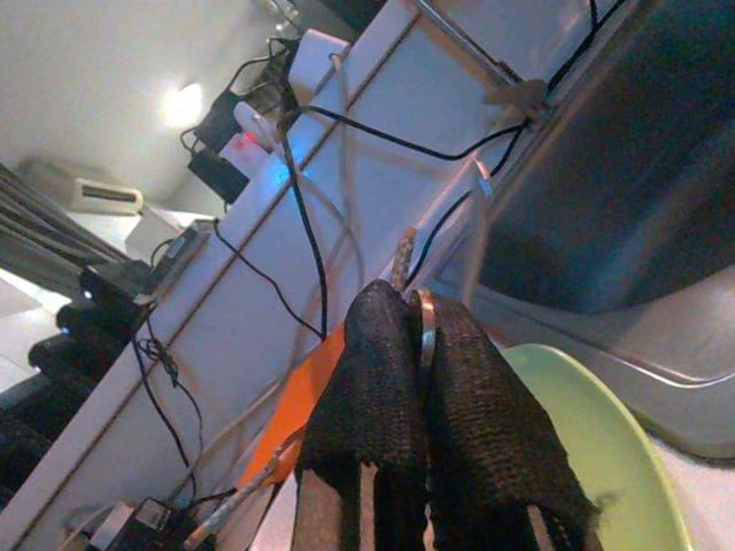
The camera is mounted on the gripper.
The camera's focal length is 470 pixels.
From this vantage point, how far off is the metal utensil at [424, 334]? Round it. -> 3 inches
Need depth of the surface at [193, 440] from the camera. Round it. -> 23 inches
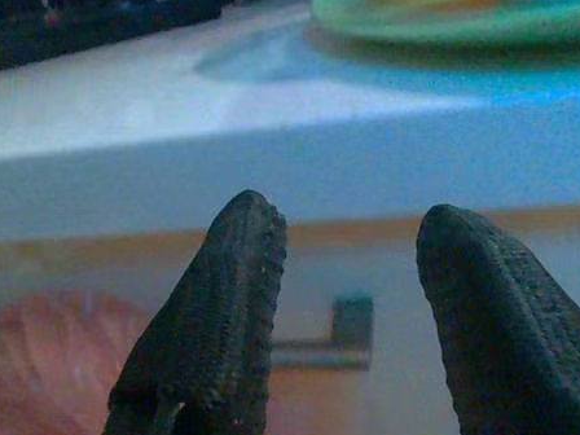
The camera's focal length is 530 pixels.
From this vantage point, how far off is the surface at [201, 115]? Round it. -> 7 inches
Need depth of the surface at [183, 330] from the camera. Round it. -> 3 inches
